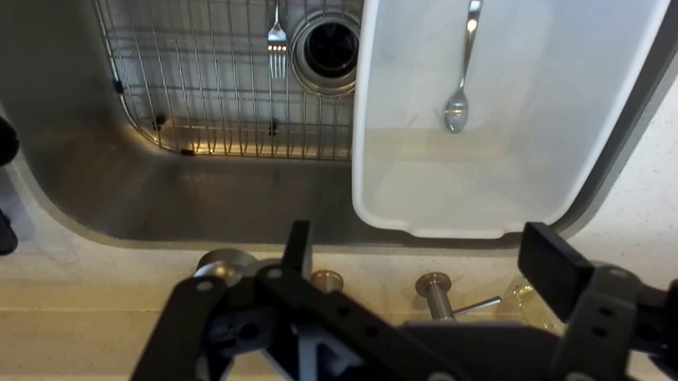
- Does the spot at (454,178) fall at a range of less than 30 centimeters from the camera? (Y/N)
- N
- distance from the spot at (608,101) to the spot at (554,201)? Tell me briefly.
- Close to 15.4 centimeters.
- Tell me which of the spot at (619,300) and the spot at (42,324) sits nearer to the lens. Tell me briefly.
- The spot at (619,300), I think.
